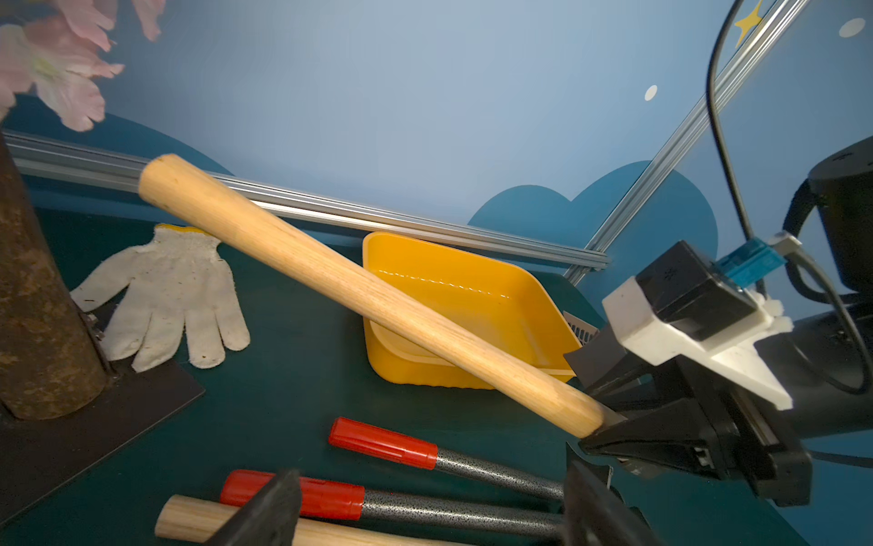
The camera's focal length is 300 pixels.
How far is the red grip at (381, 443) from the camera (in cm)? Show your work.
Real span: about 10.6 cm
Endpoints: (331, 430), (436, 458)
Apparent span = sqrt((436 - 331)^2 + (458 - 430)^2) = 109 px
Depth = focal length * real span / apparent span = 300 * 10.6 / 109 = 29.2 cm
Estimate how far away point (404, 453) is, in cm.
29.8
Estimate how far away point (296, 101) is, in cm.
39.6
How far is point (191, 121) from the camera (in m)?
0.373
